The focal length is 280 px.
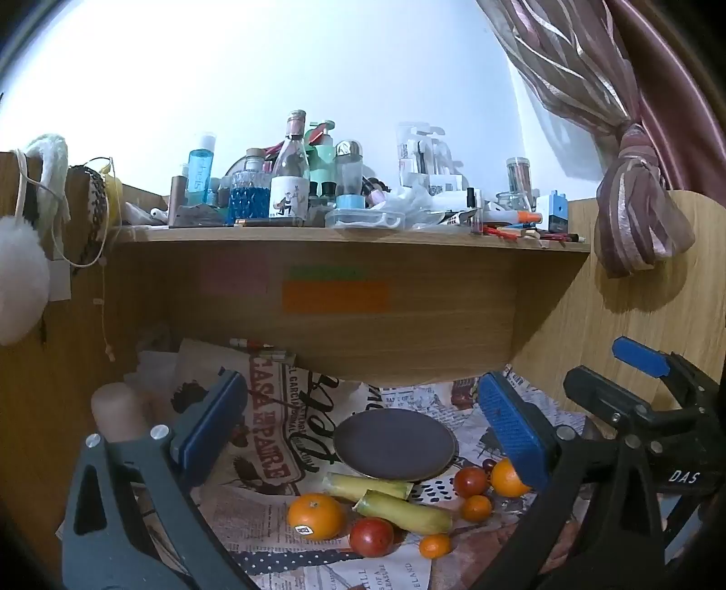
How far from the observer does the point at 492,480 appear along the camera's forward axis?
28.0cm

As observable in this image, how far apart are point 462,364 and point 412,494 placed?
0.356 metres

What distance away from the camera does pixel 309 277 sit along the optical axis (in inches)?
20.74

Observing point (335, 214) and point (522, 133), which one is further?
point (522, 133)

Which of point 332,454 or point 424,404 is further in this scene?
point 424,404

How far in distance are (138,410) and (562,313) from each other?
72.9cm

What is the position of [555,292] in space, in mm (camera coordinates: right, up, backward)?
(384, -2, -463)

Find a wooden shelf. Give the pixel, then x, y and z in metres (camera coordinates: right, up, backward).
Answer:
[354,236], at (-0.010, 0.062, -0.307)

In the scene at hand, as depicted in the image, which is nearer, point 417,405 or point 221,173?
point 221,173

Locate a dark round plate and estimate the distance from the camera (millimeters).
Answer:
(393, 444), 411 millimeters

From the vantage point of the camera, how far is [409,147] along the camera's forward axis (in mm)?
468

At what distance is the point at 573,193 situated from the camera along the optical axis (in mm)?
431

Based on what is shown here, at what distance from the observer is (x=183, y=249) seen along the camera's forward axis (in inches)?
18.67

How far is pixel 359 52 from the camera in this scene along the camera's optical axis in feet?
1.568

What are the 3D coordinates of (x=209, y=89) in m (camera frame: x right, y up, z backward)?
(-0.354, 0.465, -0.438)

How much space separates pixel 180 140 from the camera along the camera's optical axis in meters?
0.447

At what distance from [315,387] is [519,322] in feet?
1.567

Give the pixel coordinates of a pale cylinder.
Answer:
(118,410)

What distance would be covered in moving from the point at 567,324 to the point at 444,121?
50.6cm

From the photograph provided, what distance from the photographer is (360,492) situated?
28.1 cm
